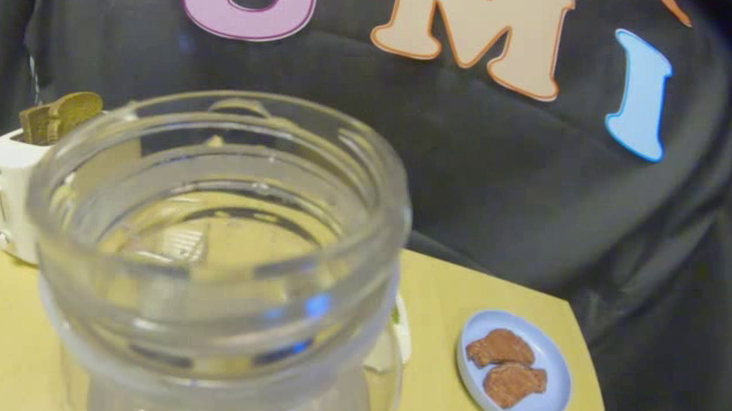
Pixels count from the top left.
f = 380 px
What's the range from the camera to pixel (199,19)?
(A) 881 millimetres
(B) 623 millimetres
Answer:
B
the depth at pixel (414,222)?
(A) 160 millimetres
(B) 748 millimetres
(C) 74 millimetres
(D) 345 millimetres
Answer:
B
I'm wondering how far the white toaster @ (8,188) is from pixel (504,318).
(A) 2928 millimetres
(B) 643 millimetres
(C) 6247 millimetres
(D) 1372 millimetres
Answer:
B
